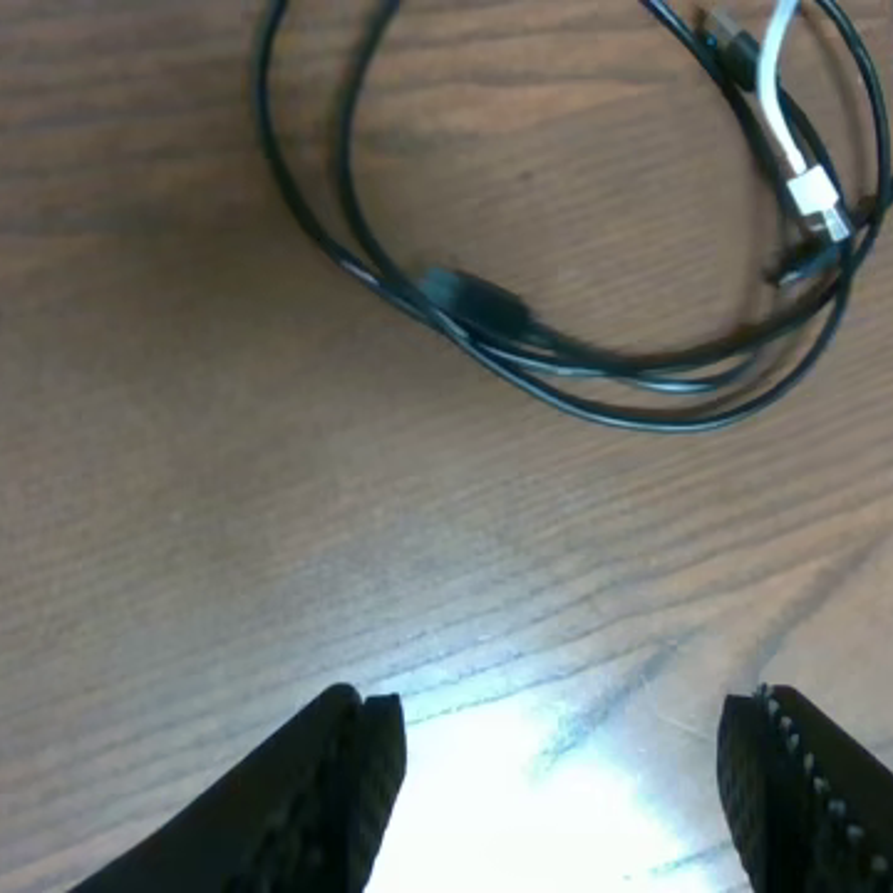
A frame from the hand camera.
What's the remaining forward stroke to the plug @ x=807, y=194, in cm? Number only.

23.6

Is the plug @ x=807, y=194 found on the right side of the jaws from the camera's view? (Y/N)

Y

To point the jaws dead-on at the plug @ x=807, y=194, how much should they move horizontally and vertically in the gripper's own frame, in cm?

right 8.9, up 2.6

